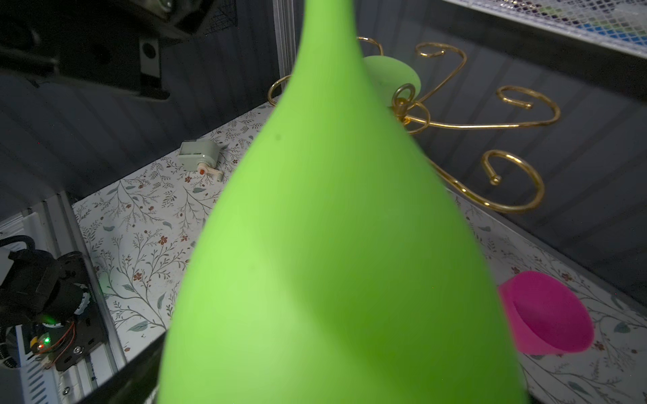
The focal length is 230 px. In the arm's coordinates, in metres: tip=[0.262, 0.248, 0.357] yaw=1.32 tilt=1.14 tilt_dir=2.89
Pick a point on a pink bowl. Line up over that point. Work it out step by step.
Pink bowl: pixel (549, 318)
Where the gripper would land: (309, 372)
Offset right in the image ≈ 0.311 m
Offset up in the image ≈ 0.046 m
Image right, in the arm's axes = (cos(yaw), sin(yaw)) = (cos(1.32), sin(1.32)) = (0.248, 0.969)
Image up, in the arm's axes = (-sin(yaw), cos(yaw)) = (-0.969, 0.248)
Move = offset right × image right + offset up × image up = 0.311 × (0.248, 0.969) + 0.046 × (-0.969, 0.248) = (0.033, 0.313) m
New position = tip + move = (0.262, 0.248) + (0.033, 0.313) = (0.295, 0.561) m
Length of the move = √(0.033² + 0.313²) = 0.315 m
Lined up before the move (within 0.02 m)? 0.315 ≥ 0.02, so no
